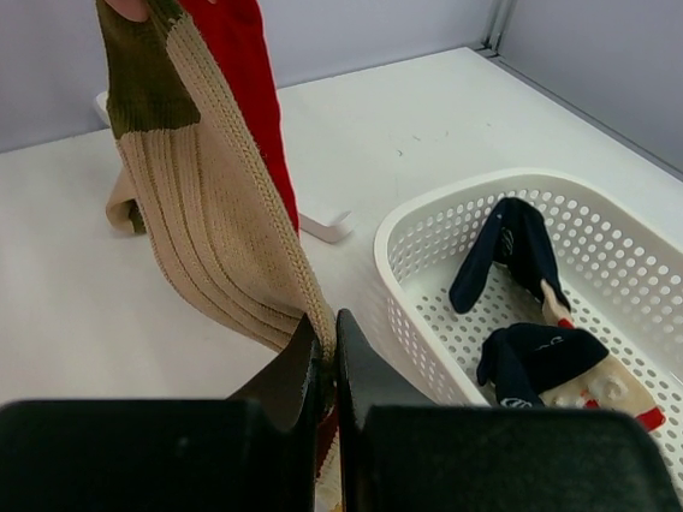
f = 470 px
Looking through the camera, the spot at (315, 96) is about 66.0 centimeters away.
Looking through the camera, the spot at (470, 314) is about 41.6 centimeters away.
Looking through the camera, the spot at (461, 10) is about 79.3 centimeters away.
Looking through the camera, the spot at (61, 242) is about 44.3 centimeters away.
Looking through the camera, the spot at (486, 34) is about 86.2 centimeters away.
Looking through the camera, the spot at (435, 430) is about 3.2 centimeters away.
